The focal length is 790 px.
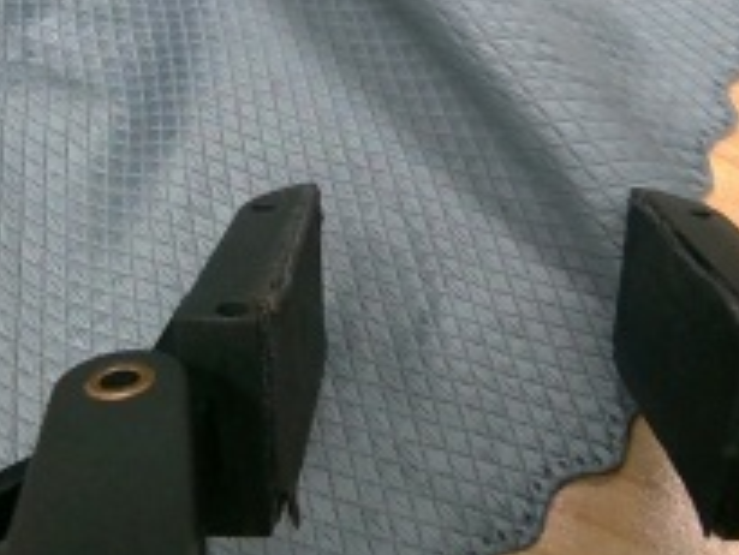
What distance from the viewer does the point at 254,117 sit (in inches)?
4.42

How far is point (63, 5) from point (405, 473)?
0.314ft

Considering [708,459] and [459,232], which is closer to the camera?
[708,459]

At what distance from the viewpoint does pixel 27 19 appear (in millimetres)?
128

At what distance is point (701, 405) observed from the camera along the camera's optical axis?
0.074 m

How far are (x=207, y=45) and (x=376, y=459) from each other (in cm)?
7.0

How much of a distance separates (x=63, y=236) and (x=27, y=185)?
0.061ft

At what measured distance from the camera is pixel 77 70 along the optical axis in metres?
0.121

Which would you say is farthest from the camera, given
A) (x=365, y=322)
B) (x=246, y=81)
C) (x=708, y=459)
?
(x=246, y=81)

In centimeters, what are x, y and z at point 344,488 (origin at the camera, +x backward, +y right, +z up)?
(-8.8, -0.3, -2.3)

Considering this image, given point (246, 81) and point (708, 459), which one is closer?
point (708, 459)

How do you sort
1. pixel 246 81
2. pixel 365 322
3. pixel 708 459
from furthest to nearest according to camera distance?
pixel 246 81 → pixel 365 322 → pixel 708 459

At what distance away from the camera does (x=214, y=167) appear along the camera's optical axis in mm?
107

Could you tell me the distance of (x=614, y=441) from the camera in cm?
9.3

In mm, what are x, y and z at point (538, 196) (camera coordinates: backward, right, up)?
(-102, 22, 11)

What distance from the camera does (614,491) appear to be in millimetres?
100

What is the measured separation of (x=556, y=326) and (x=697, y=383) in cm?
2.3

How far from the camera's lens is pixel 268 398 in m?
0.071

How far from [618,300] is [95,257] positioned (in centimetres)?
6.5

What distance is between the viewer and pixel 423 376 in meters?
0.093

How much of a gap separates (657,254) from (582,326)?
16mm

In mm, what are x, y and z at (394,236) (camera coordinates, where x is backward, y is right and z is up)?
(-101, 3, 5)
